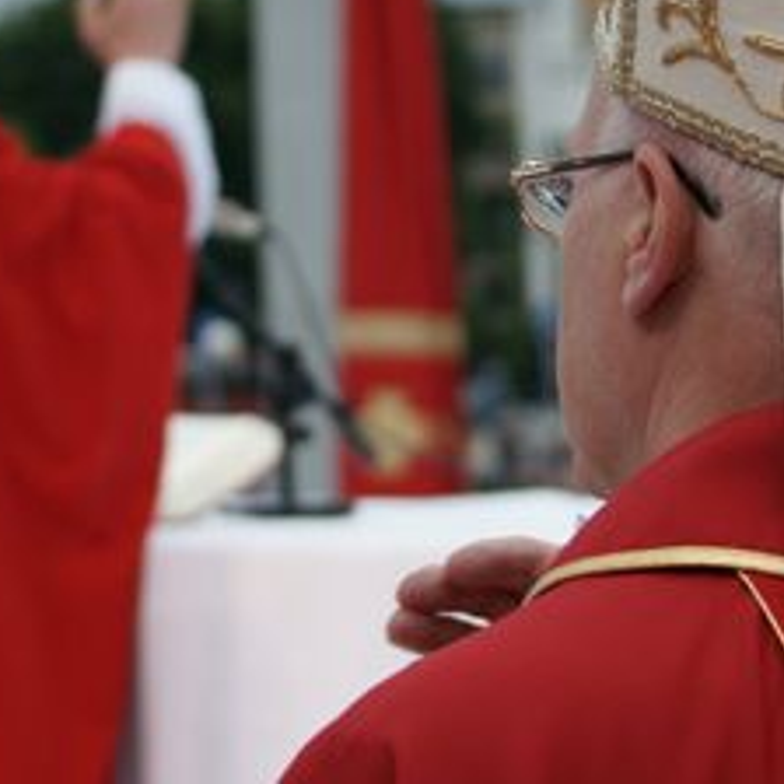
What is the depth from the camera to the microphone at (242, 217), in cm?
976.5
